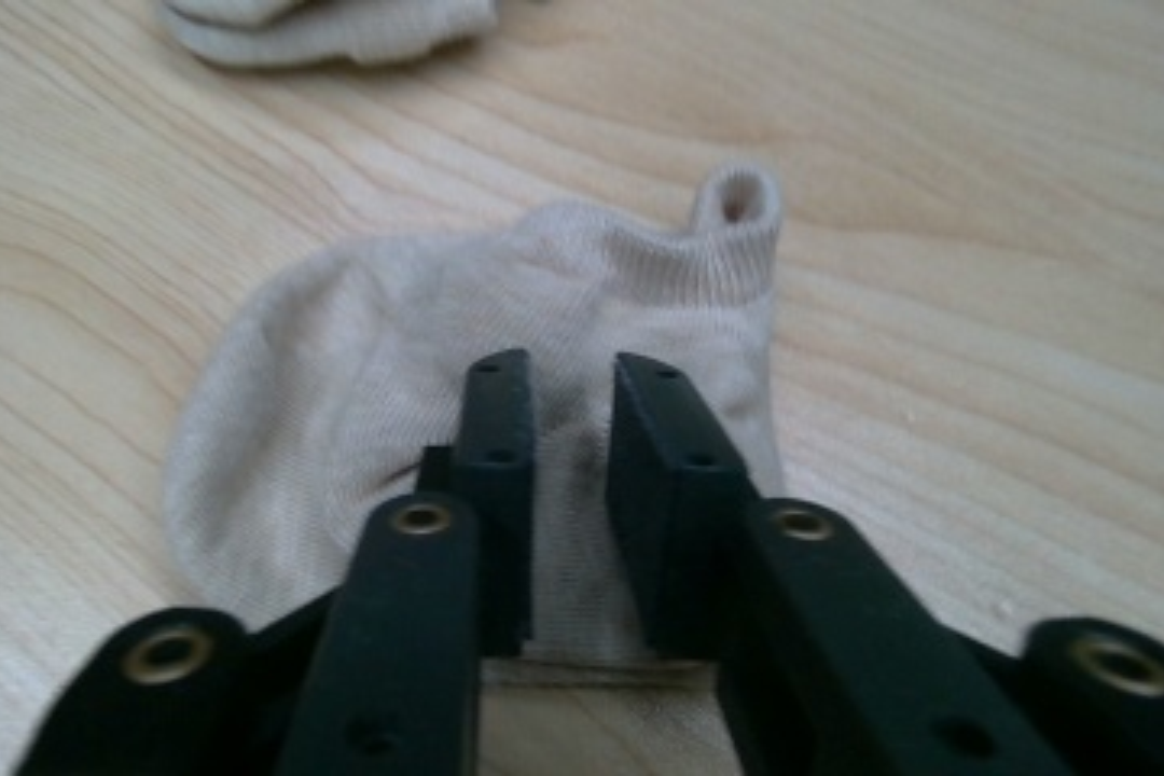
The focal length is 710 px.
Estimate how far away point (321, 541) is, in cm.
9.3
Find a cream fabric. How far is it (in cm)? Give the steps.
Location: (244, 33)
Opposite edges: (172, 33), (480, 33)
Apparent span = 480 - 172 = 308 px
Real span ≈ 6.5 cm
Depth = focal length * real span / apparent span = 710 * 6.5 / 308 = 15.0 cm
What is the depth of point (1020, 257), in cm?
14.3
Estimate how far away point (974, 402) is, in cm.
12.8
